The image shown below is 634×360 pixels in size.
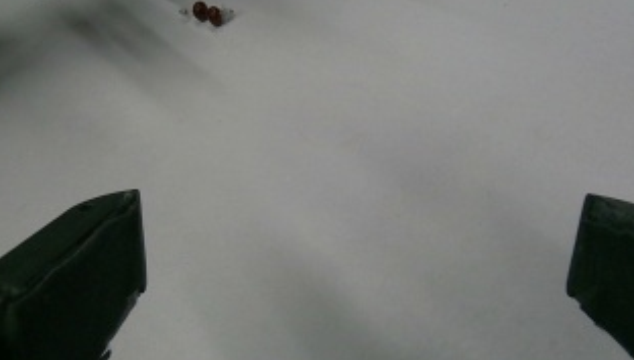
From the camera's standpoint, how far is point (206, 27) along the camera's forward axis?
0.892 feet

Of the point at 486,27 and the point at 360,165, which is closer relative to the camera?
the point at 360,165

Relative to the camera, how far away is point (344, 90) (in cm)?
21.3

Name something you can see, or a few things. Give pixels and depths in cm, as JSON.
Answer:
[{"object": "earrings", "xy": [208, 13], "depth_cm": 26.8}]

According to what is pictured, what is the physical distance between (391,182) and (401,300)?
0.05m

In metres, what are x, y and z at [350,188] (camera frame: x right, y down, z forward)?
(0.014, 0.003, 0.181)

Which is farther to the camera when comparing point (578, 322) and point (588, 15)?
point (588, 15)

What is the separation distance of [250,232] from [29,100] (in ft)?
0.64

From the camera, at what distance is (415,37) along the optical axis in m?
0.22

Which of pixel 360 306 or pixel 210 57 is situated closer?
pixel 360 306

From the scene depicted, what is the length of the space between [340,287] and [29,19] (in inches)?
13.43

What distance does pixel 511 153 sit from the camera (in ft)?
0.57

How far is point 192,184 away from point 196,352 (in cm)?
7.6

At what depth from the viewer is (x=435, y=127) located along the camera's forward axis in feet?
0.62

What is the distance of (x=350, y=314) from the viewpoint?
0.500 feet

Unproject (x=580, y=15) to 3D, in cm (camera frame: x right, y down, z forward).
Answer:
(12.3, -7.7, 20.5)

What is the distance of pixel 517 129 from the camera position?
0.584 ft

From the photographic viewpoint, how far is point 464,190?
0.17 metres
